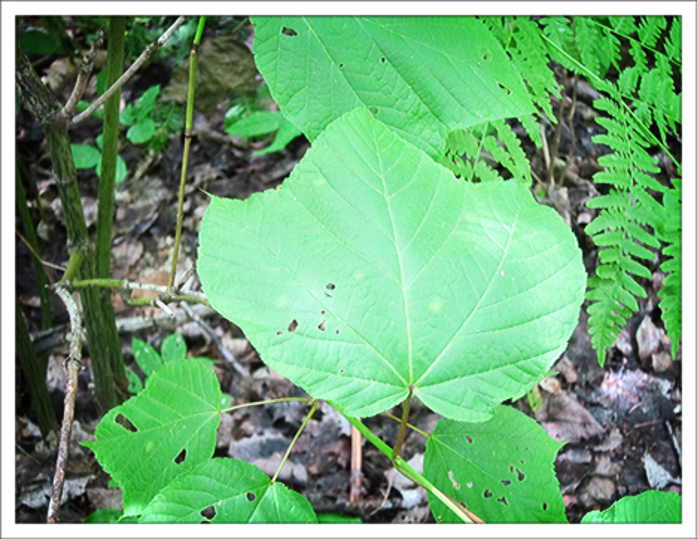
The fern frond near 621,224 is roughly 4.3cm across.
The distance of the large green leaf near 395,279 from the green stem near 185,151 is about 11.8cm.
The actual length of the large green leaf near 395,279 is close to 16.0cm.
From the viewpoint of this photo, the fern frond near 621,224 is 43.8cm away.
